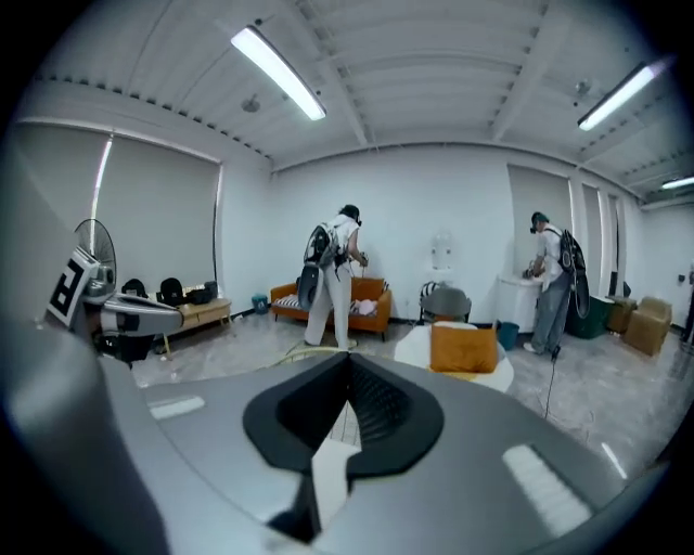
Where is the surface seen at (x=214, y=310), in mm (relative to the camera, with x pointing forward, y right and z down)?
(1535, -1567, 416)

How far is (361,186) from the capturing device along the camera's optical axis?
7.712ft

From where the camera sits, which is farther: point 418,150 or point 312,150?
point 312,150

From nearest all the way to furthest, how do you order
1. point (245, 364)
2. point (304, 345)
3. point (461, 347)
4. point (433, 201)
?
point (461, 347) → point (245, 364) → point (304, 345) → point (433, 201)

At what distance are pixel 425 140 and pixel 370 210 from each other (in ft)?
4.343

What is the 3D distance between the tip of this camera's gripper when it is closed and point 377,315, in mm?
1761

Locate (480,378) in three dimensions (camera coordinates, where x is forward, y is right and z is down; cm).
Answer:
(83.9, 90.2, 72.6)

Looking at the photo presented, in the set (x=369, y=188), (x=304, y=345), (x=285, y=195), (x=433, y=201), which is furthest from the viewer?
(x=285, y=195)

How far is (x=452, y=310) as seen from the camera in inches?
50.96

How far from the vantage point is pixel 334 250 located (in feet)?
4.861

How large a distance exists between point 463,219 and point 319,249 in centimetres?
195.9

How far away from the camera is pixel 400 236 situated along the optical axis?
2.246 m

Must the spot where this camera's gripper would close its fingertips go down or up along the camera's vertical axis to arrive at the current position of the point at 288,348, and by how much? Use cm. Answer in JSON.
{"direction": "down", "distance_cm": 78.1}

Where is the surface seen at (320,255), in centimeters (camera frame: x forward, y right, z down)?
(150.1, -28.2, -17.8)

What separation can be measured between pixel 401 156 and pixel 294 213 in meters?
2.026

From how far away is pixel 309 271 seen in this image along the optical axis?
1.522 metres

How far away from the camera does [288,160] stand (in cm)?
254.6

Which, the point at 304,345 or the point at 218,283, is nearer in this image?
the point at 304,345

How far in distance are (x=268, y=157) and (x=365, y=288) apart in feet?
9.936

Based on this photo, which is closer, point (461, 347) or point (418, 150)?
point (461, 347)

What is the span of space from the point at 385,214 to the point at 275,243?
6.859 ft

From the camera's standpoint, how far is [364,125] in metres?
1.833

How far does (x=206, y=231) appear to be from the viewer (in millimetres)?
2008

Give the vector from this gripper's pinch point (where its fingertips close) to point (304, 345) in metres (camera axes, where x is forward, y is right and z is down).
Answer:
(1.661, -0.532, 0.769)

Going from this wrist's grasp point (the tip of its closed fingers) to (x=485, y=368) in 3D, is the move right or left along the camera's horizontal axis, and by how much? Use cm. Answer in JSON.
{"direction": "right", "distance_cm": 97.3}

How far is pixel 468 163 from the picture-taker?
1772mm

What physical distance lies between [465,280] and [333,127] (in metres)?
2.880
